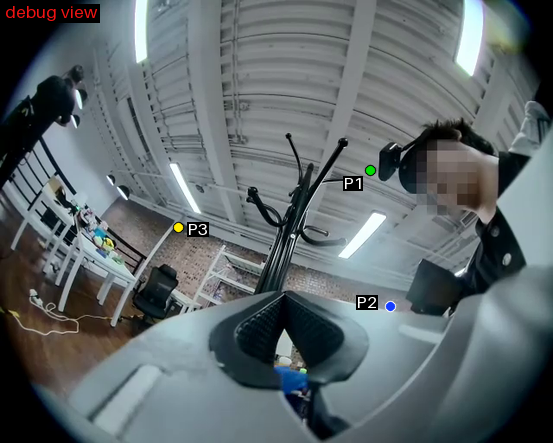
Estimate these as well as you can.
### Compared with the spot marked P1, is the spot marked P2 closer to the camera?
No.

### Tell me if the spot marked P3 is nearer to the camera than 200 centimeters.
No.

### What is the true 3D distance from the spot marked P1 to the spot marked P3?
476 centimeters.

